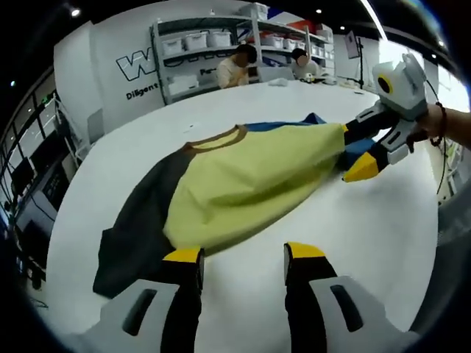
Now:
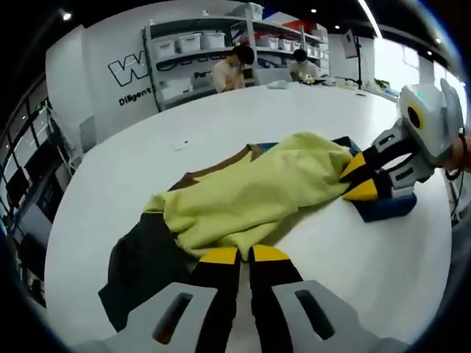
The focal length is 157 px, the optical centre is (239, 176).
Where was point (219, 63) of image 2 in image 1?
[224, 61]
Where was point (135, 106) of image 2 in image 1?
[142, 100]
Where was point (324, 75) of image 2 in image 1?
[325, 74]
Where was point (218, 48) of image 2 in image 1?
[224, 46]
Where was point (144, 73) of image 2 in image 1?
[152, 69]
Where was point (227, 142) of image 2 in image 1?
[225, 126]
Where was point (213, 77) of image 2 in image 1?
[218, 74]
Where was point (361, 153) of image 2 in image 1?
moved
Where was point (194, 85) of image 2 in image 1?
[200, 81]
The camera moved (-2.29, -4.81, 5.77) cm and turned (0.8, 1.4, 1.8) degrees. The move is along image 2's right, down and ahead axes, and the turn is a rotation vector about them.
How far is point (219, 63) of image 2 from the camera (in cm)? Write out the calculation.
Match in image 1: (224, 61)
Lens distortion: too large to triangulate
Depth ≈ 120.4 cm
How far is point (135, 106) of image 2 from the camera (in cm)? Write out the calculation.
Match in image 1: (142, 100)
Lens distortion: too large to triangulate
Depth ≈ 179.8 cm
